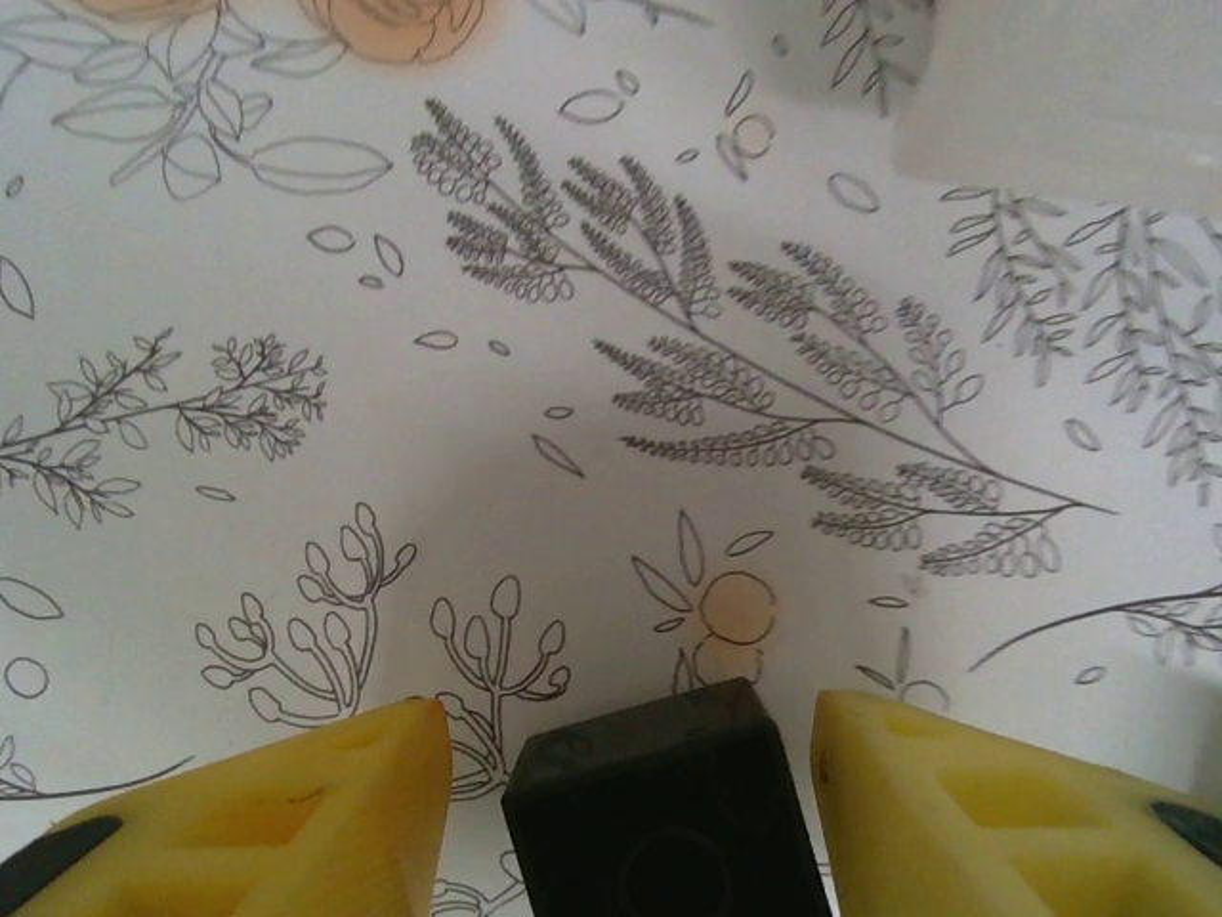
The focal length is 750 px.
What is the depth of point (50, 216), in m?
0.109
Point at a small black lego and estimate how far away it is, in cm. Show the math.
Pixel: (659, 805)
Edges: (521, 870), (795, 793)
Size in pixels = sqrt((795 - 521)^2 + (870 - 793)^2) = 285 px
Physical size ≈ 3.3 cm
Distance from the camera = focal length * physical size / size in pixels = 750 * 3.3 / 285 = 8.7 cm
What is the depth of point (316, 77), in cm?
10.8
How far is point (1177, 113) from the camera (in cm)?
10.6
